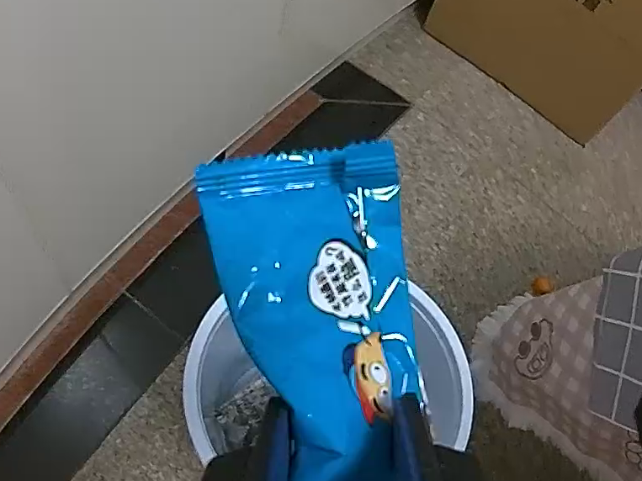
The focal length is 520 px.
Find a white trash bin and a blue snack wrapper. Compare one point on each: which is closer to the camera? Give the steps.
White trash bin: pixel (448, 385), depth ≈ 46.3 cm
Blue snack wrapper: pixel (318, 309), depth ≈ 12.3 cm
Depths: 12.3 < 46.3
Closer: blue snack wrapper
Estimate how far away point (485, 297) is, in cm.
78.5
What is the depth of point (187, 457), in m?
0.610
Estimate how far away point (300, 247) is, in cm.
12.5
